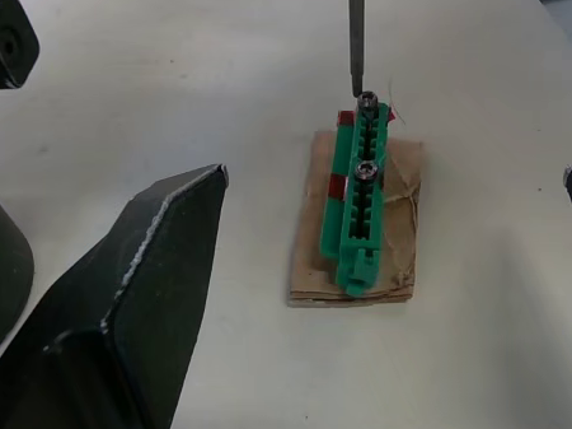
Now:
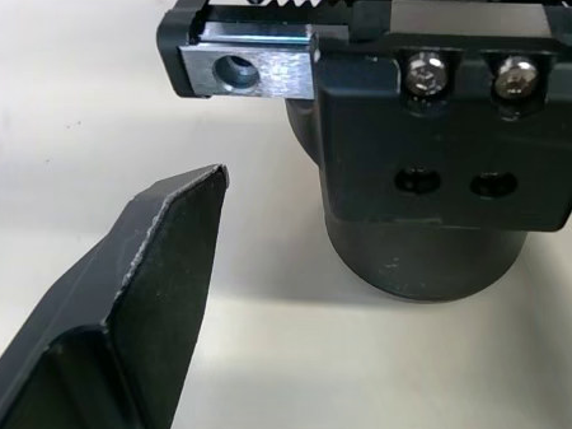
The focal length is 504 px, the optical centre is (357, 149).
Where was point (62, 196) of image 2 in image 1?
out of view
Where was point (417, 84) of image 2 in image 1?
moved
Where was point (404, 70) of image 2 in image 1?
moved
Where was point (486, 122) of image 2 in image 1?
moved
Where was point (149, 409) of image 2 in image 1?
on the gripper
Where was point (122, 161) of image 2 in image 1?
out of view
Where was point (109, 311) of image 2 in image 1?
on the gripper
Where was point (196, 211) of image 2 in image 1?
on the gripper
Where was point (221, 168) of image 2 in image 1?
on the gripper
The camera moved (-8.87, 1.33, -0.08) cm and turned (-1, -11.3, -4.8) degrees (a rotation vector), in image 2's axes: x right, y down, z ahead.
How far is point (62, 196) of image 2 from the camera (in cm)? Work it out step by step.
Match in image 1: out of view, so can't triangulate
Estimated depth ≈ 11.9 cm
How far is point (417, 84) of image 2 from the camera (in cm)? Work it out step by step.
Match in image 1: it moved, so can't triangulate
Estimated depth ≈ 5.9 cm
